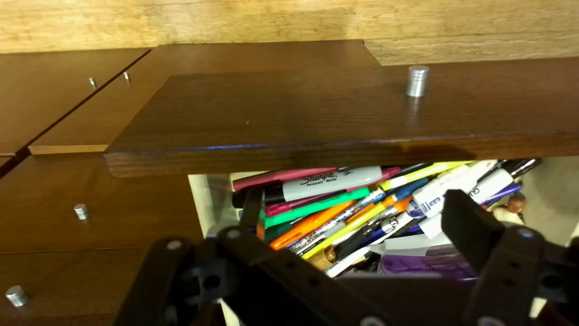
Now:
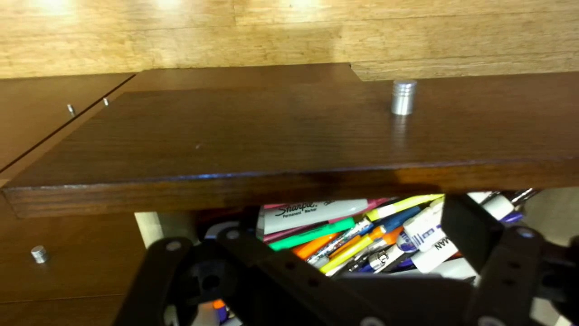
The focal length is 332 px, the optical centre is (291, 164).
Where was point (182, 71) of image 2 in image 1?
[197, 46]
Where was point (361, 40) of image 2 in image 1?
[375, 16]
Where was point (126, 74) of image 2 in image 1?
[142, 49]
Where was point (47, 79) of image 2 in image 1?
[66, 53]
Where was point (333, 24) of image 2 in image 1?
[348, 0]
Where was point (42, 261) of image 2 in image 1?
[84, 217]
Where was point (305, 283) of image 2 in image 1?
on the gripper
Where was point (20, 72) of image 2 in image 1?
[39, 46]
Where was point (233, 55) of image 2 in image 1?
[246, 31]
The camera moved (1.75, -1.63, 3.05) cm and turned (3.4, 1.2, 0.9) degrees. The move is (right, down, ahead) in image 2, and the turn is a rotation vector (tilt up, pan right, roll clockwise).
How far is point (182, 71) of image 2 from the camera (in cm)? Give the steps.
Same point in image 1: (197, 46)
Lens distortion: small
Without the rotation = (197, 46) rotated by (-3.4, -1.2, -0.9) degrees = (190, 69)
Shift in x = 190 − 182 = 8 px, too small to triangulate
Estimated depth ≈ 119.4 cm
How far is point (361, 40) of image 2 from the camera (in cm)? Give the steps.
Same point in image 1: (375, 16)
Lens distortion: small
Without the rotation = (375, 16) rotated by (-3.4, -1.2, -0.9) degrees = (364, 38)
Shift in x = 364 − 361 = 3 px, too small to triangulate
Estimated depth ≈ 124.6 cm
